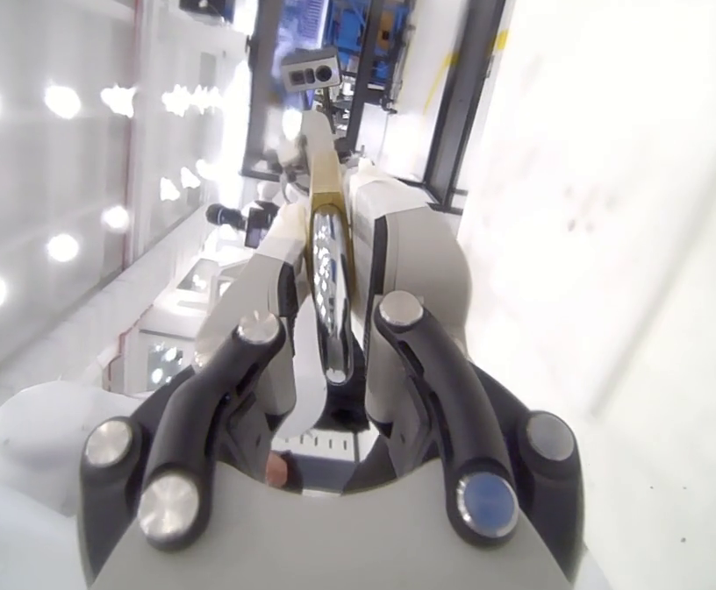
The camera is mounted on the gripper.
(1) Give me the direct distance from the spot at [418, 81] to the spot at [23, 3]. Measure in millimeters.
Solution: About 3592 mm apart.
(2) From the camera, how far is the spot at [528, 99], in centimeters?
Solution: Estimated at 45.3 cm.
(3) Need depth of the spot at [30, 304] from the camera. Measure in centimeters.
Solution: About 409.9 cm.
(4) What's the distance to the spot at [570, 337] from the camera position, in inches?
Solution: Its depth is about 13.7 in.
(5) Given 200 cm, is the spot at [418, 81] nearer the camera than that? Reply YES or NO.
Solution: NO
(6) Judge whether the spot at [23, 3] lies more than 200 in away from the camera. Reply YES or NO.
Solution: NO
